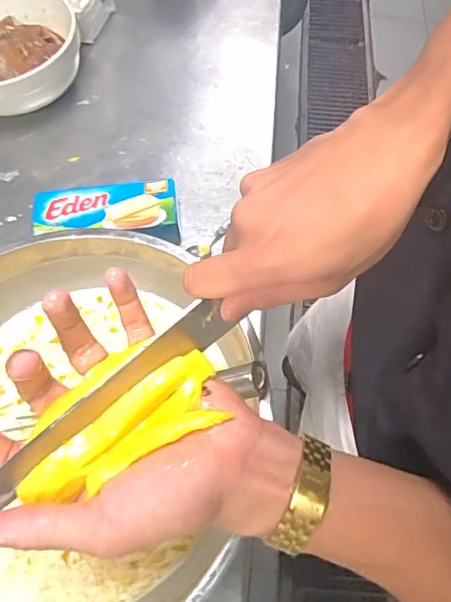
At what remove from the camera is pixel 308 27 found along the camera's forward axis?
1740 mm

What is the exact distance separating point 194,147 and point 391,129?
43.4cm

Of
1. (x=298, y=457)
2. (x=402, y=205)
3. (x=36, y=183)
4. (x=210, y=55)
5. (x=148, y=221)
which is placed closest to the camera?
(x=402, y=205)

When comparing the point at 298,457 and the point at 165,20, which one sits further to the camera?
the point at 165,20

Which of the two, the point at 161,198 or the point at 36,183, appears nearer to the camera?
the point at 161,198

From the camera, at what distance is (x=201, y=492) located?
257 mm

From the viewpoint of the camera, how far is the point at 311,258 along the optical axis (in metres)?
0.24

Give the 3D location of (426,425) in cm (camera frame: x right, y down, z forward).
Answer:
(11.7, 7.0, 28.1)

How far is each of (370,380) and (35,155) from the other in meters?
0.52

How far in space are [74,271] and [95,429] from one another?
233 mm

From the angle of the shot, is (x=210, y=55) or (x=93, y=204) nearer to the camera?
(x=93, y=204)

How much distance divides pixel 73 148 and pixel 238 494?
1.717 ft

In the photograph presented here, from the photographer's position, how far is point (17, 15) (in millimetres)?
672

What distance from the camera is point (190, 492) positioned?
10.06 inches

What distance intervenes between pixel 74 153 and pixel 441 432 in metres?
0.55

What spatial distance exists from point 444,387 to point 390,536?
8.7cm

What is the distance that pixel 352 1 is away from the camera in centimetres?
178.9

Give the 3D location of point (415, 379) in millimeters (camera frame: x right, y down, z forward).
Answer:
(111, 44, 279)

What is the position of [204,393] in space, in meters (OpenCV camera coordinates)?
(-0.010, 0.051, 0.292)

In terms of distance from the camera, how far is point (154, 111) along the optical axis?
2.145 ft

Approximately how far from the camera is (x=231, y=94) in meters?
0.67

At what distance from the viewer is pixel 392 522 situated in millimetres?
277

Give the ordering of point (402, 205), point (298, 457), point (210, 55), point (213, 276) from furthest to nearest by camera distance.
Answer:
point (210, 55)
point (298, 457)
point (213, 276)
point (402, 205)
